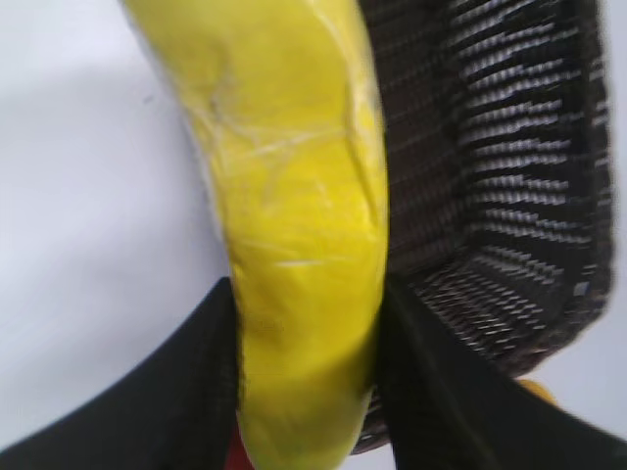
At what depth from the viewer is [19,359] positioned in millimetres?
272

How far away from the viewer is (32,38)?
0.871 feet

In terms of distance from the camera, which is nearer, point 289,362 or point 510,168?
point 289,362

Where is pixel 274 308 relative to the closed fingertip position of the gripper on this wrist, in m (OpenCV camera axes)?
(-0.007, -0.006, -0.020)

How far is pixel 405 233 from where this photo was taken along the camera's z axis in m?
0.329

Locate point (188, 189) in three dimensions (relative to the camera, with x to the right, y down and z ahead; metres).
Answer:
(-0.077, -0.017, 0.293)

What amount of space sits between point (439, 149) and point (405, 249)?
7.2 centimetres

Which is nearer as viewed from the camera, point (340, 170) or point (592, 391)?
point (340, 170)

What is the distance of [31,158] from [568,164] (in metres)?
0.295

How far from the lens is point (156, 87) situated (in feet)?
0.935

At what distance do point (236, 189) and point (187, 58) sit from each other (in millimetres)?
26

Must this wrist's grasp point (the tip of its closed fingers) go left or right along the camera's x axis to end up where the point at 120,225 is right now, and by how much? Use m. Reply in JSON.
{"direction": "left", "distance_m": 0.113}

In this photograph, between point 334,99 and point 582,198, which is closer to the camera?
point 334,99

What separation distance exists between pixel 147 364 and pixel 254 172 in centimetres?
3.9

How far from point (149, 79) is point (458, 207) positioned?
0.712 ft

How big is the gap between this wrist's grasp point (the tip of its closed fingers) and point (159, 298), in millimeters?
196

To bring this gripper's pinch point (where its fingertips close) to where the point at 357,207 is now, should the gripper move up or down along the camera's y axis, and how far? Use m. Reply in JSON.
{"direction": "up", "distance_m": 0.027}

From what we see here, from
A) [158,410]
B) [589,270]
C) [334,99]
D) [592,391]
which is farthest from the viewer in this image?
[592,391]

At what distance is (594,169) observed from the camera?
0.253 meters

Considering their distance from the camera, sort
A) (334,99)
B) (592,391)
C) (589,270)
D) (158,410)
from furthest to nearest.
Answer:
(592,391) → (589,270) → (334,99) → (158,410)

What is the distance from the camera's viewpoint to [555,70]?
10.48 inches

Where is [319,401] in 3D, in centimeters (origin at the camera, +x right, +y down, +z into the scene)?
(0.1, 4.2, 11.0)

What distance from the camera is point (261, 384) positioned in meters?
0.107

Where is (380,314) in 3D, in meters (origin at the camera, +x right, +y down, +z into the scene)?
(0.015, 0.022, 0.109)

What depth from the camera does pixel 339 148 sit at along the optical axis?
95mm

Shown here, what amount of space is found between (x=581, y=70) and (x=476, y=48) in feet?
0.240

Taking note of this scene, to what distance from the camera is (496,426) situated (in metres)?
0.063
